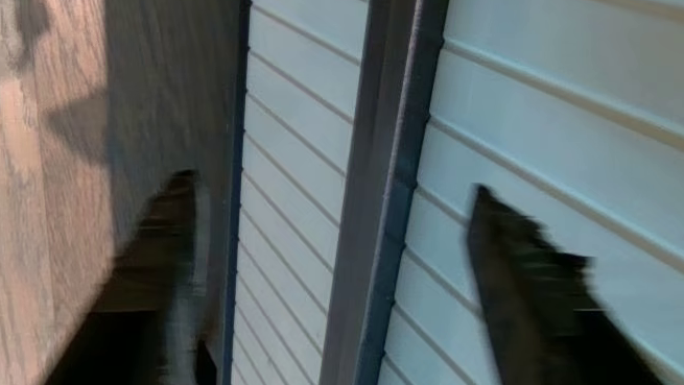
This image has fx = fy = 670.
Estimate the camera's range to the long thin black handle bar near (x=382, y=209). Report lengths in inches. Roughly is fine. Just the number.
8
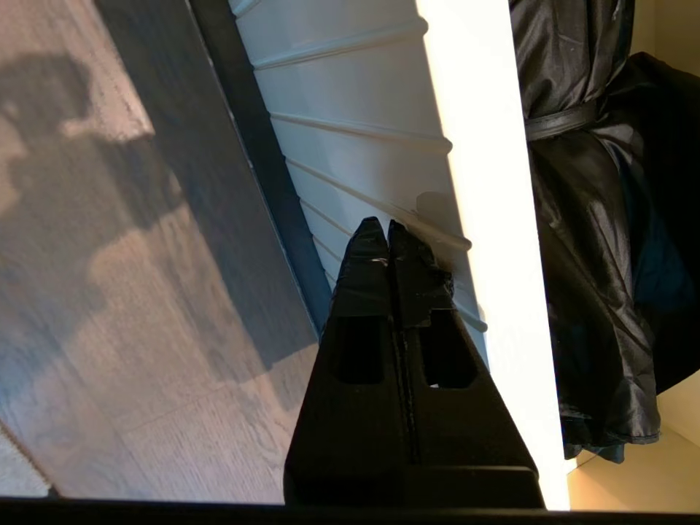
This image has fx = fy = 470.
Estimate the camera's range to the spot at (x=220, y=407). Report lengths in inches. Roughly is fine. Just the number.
22
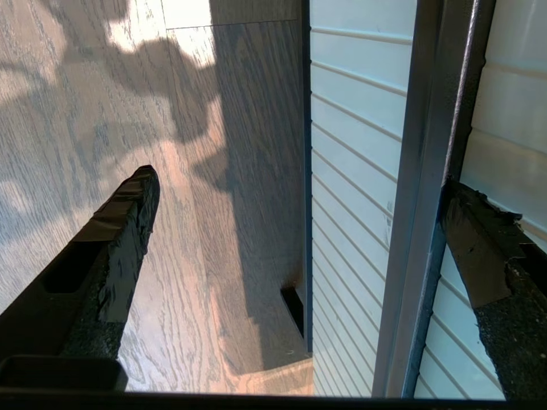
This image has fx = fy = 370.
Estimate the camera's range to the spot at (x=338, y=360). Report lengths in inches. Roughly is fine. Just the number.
12
